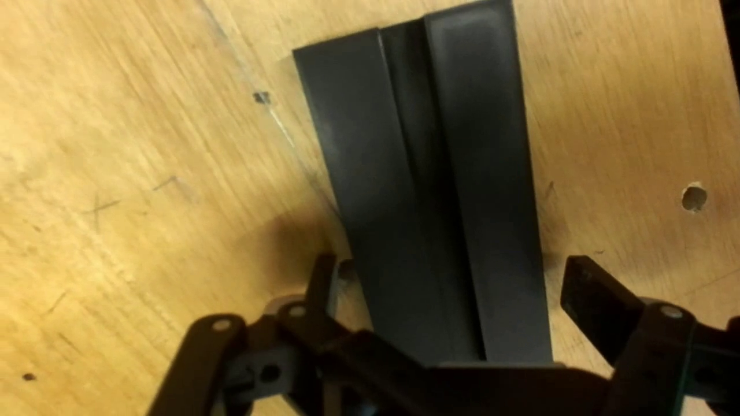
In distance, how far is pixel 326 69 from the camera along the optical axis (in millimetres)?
122

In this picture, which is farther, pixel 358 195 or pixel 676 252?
pixel 676 252

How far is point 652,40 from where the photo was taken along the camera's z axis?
5.33 inches

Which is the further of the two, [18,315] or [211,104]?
[18,315]

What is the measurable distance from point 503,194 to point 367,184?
0.044 m

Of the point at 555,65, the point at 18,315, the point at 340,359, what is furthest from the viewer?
the point at 18,315

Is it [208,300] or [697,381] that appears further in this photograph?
[208,300]

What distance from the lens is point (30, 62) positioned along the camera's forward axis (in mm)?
126

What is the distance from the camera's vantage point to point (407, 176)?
13.4cm

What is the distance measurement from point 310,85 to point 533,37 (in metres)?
0.071

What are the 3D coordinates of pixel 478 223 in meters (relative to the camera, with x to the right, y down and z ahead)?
(0.035, 0.004, 0.140)

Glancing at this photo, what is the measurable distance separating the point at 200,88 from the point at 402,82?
6.3cm

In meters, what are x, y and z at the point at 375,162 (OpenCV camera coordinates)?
(0.001, -0.015, 0.132)

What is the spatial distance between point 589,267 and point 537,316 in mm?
26

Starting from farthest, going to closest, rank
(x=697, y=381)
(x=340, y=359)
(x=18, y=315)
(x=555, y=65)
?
(x=18, y=315) → (x=555, y=65) → (x=697, y=381) → (x=340, y=359)

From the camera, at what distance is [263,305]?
162 mm

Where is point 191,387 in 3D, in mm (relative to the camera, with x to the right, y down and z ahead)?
(-36, 36, 85)

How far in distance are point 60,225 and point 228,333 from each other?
0.087 meters

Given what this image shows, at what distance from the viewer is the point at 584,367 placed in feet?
0.599

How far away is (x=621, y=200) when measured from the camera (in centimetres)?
15.5

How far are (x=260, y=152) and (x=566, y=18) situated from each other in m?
0.106

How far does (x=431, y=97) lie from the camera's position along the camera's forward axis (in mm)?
132

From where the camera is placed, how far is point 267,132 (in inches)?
5.46
